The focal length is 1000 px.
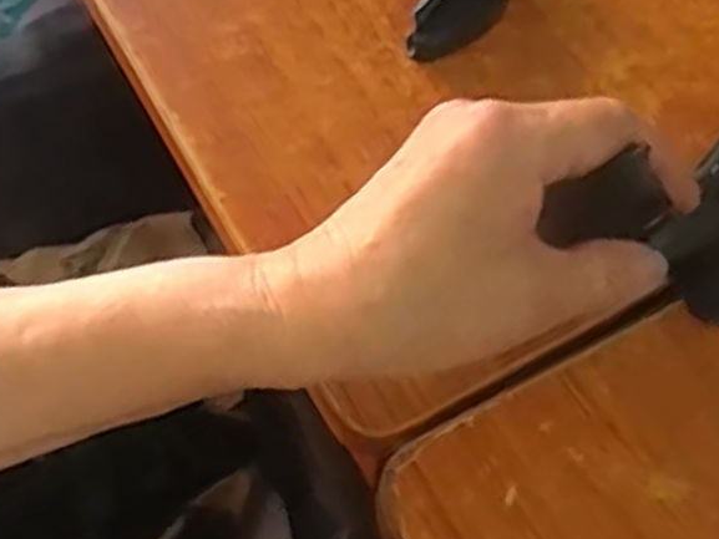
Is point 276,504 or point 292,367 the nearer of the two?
point 292,367

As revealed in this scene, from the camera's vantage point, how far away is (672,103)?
407mm

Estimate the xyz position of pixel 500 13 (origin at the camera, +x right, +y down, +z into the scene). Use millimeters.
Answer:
(58, -106, 416)

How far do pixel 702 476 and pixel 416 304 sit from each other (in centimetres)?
13.1

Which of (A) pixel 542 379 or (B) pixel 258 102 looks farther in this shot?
(B) pixel 258 102

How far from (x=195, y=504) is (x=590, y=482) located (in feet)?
1.957

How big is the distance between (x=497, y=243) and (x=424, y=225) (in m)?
0.022

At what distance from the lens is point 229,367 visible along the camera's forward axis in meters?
0.294

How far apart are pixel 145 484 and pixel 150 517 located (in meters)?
0.029

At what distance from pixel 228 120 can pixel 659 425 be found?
19.8 centimetres

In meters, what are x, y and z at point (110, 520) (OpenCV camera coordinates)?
(-0.216, 0.218, 0.863)

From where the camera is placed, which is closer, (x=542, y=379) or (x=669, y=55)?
(x=542, y=379)

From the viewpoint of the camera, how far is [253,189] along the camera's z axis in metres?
0.382

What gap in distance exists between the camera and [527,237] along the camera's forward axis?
291mm

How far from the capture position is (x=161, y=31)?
41.0cm

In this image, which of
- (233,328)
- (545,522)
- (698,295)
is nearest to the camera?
(233,328)

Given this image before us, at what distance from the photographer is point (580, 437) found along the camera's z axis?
0.339 metres

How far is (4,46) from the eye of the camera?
0.810 m

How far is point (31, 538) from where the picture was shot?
2.807 feet

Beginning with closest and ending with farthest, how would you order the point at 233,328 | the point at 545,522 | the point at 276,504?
the point at 233,328 → the point at 545,522 → the point at 276,504

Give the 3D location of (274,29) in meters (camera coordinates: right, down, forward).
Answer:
(-0.034, -0.098, 0.412)

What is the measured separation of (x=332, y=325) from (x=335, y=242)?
0.028 metres

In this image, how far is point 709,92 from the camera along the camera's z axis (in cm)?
40.9
